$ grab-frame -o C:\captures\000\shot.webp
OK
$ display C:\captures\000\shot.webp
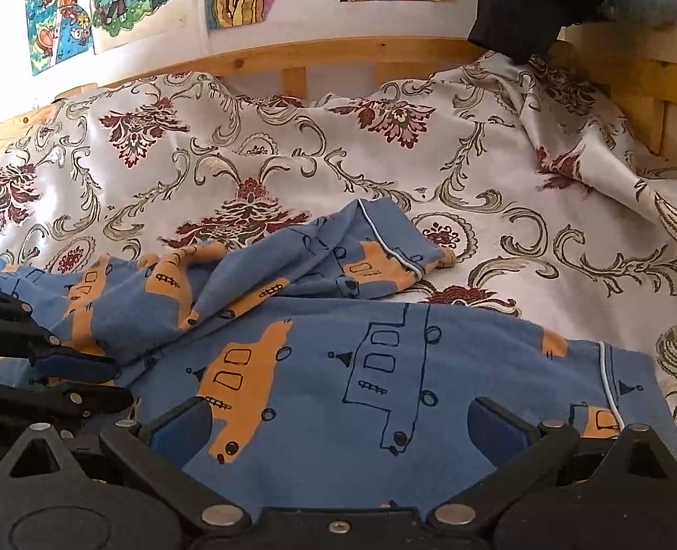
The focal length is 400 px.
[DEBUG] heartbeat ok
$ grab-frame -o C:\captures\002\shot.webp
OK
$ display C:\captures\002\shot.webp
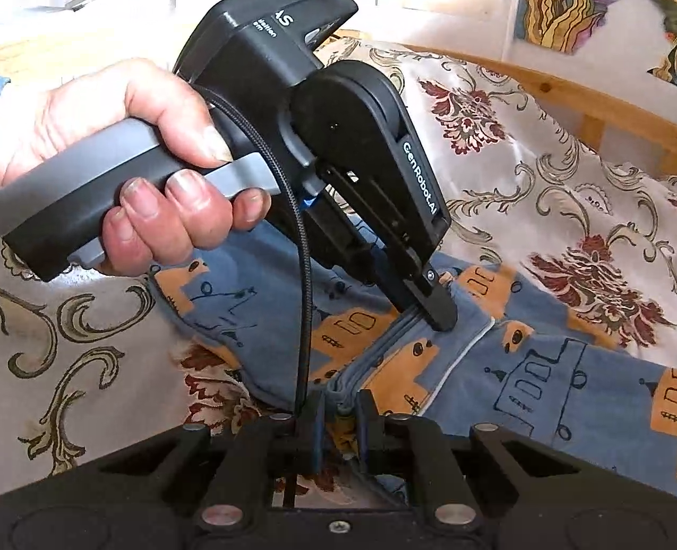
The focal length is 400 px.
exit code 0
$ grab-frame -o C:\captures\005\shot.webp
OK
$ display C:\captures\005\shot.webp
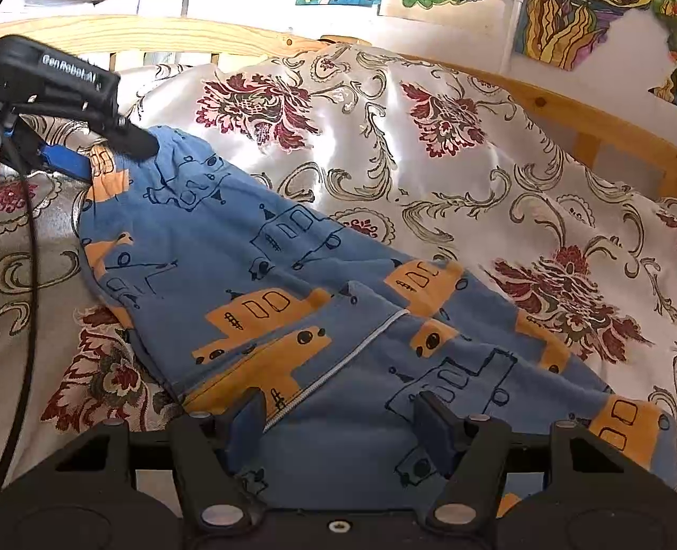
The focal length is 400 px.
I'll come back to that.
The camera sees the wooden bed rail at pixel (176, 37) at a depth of 0.472 m.
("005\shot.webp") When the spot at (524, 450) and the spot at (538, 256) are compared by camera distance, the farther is the spot at (538, 256).
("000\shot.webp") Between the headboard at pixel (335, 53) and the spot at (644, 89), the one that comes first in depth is the spot at (644, 89).
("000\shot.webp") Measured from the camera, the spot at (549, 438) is 0.077 m away.
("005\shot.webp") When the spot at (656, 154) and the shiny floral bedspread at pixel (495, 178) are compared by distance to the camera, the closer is the shiny floral bedspread at pixel (495, 178).
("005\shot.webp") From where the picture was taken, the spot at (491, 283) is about 0.316 m away.
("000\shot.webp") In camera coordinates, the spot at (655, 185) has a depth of 0.196 m.
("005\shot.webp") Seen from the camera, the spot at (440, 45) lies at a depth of 0.739 m.
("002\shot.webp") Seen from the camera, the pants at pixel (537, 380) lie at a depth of 0.203 m.
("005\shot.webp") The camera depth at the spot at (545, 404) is 0.173 m.
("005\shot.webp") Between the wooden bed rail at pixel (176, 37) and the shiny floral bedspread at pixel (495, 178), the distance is 0.481 m.
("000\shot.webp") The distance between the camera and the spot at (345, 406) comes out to 0.186 m.
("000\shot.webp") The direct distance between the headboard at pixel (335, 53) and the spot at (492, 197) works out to 0.512 m.
